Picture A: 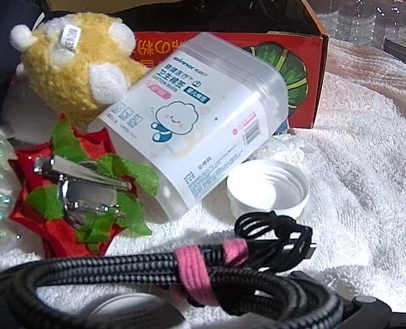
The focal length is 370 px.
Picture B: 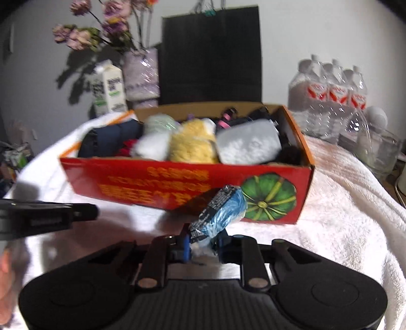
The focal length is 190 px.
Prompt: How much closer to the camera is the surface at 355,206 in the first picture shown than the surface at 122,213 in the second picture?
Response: 1.2 in

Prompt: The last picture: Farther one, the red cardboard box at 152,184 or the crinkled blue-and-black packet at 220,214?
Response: the red cardboard box

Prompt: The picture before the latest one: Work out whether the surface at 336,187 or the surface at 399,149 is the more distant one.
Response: the surface at 399,149

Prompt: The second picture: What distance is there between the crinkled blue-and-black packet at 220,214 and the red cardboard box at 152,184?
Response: 3.7 in

